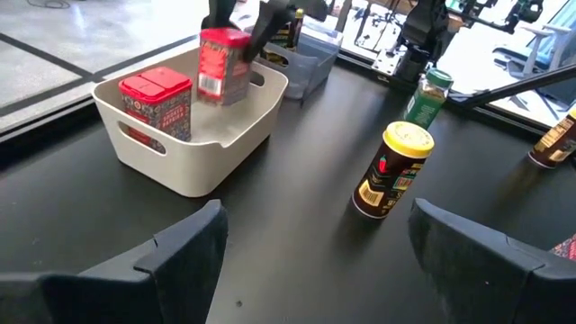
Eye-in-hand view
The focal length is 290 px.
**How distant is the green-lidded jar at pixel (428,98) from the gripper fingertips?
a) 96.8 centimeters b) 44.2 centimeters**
b) 44.2 centimeters

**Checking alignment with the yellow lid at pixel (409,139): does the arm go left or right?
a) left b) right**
b) right

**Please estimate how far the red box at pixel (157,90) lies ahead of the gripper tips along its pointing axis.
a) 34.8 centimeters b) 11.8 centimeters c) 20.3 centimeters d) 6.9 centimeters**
c) 20.3 centimeters

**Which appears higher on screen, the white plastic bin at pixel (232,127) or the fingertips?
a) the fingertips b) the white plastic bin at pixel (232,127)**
b) the white plastic bin at pixel (232,127)

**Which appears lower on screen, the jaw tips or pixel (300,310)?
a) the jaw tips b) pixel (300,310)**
b) pixel (300,310)

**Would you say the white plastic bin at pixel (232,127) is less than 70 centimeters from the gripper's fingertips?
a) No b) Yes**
b) Yes

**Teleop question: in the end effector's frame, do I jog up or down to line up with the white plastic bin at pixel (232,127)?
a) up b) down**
b) down

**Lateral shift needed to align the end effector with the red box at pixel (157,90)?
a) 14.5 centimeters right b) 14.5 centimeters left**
b) 14.5 centimeters left

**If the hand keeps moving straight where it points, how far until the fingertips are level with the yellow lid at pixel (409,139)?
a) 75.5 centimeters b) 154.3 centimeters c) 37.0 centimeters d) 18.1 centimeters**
d) 18.1 centimeters

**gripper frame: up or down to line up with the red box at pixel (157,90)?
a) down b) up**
b) up

